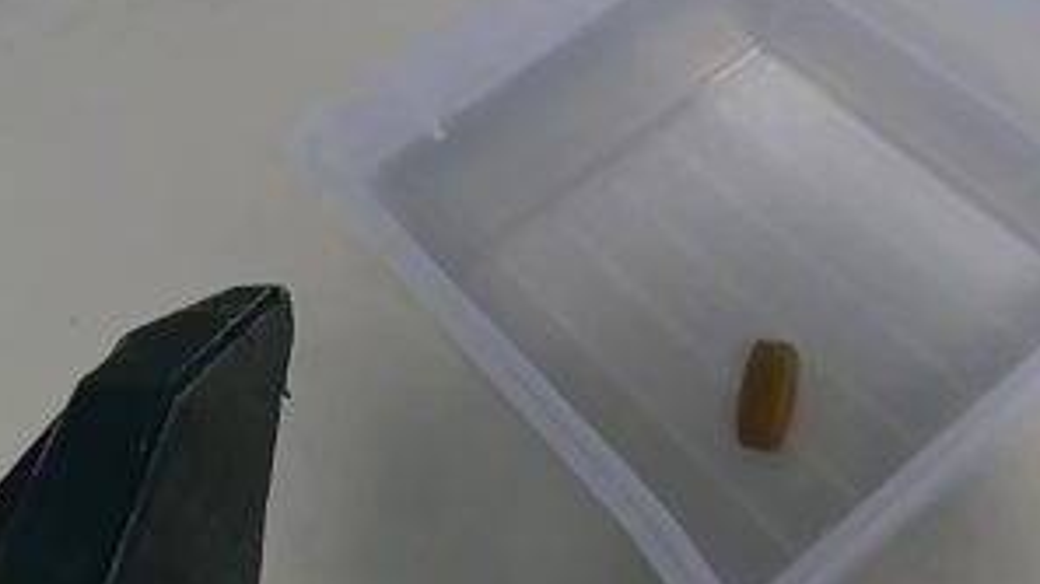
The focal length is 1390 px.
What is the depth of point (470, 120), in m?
0.299
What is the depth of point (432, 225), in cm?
29.4
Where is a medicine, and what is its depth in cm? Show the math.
Position in the image: (768, 393)
Opposite edges: (761, 449), (772, 341)
Apparent span = √((772 - 761)² + (449 - 341)²) = 109 px
Actual span ≈ 1.9 cm
Distance = focal length × actual span / apparent span = 1390 × 1.9 / 109 = 24.2 cm
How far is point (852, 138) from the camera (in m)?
0.288
